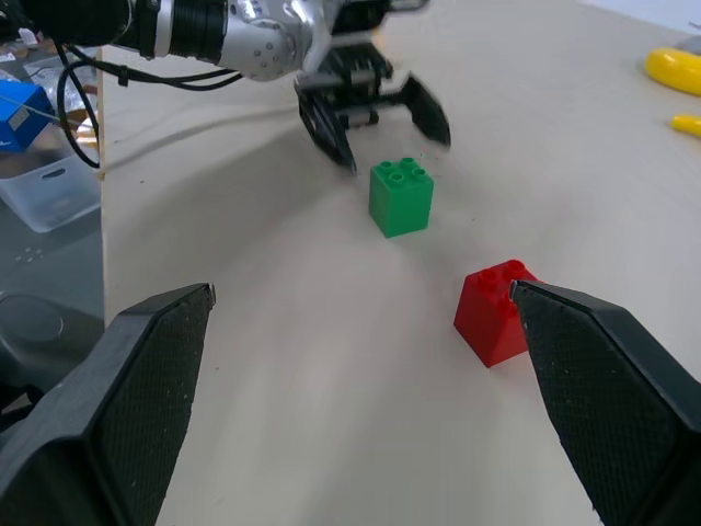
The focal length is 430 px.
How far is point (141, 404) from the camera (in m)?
0.07
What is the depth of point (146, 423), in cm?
6.7
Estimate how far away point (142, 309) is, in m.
0.08
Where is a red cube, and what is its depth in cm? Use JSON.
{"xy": [498, 312], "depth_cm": 18.9}
